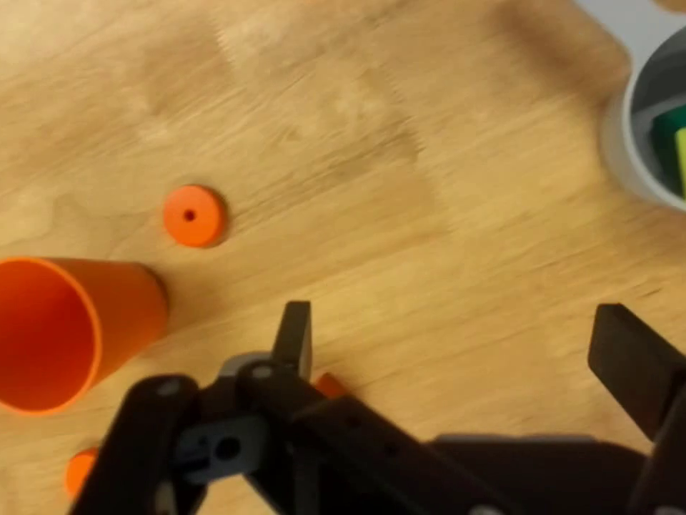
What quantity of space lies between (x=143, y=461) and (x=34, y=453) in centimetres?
33.6

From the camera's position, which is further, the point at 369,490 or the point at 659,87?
the point at 659,87

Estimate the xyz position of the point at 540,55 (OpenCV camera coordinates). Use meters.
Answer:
(0.104, -0.107, 0.276)

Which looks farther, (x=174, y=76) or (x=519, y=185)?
(x=174, y=76)

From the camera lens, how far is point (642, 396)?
0.131 m

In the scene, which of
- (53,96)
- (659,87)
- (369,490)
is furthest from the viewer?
(53,96)

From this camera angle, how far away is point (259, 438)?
11.4cm

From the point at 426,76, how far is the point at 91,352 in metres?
0.249

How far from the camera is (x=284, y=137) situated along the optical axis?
305 millimetres

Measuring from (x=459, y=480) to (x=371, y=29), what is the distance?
0.267 meters

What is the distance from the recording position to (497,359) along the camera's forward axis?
0.963 ft

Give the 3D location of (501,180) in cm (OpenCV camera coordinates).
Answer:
(8.7, -4.2, 28.5)

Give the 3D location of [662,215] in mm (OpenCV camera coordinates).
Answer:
(167, -22, 271)

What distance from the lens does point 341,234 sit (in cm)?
30.4

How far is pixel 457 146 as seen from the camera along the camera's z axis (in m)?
0.288

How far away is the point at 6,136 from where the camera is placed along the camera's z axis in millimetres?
338

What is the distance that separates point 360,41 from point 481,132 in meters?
0.085

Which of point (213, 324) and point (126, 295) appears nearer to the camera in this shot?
point (126, 295)

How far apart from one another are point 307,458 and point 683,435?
0.064m

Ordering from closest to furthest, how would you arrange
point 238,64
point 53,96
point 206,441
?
point 206,441
point 238,64
point 53,96

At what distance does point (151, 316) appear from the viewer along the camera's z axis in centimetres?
30.3

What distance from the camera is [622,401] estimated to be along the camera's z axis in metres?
0.141

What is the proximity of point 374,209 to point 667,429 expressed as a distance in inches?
8.70
